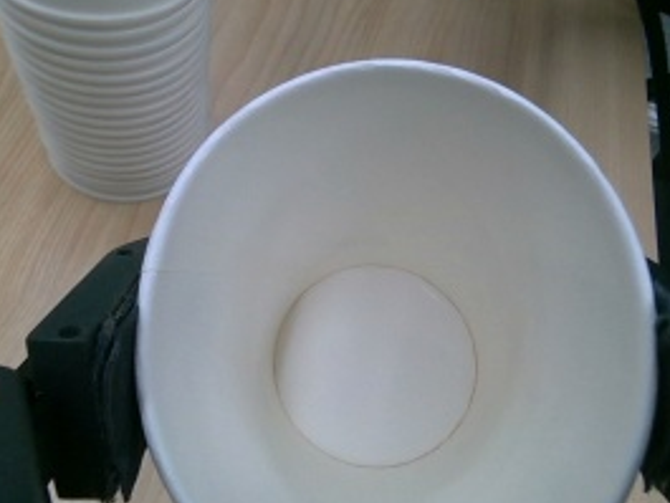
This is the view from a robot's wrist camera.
What depth would a depth sensor at the camera report for the paper cup at x=395, y=327 in cm?

It's 12 centimetres away.

Ranking point x=618, y=46 and point x=59, y=46 by distance from the camera, which comes out farther?

The more distant is point x=618, y=46.

Can you tell how far point x=494, y=206 is from the camera in cm?

Approximately 9 centimetres.

Checking: how far is point x=532, y=155 from my camera right now in cm?

About 9 centimetres from the camera.

Is the gap between the camera and point x=501, y=208 smaller than 4 centimetres?

nope

How far away from the viewer does point x=82, y=375 sit in cm?

About 7 centimetres.

How far does the camera sit from point x=501, y=236 in cm?

It's about 10 centimetres away.

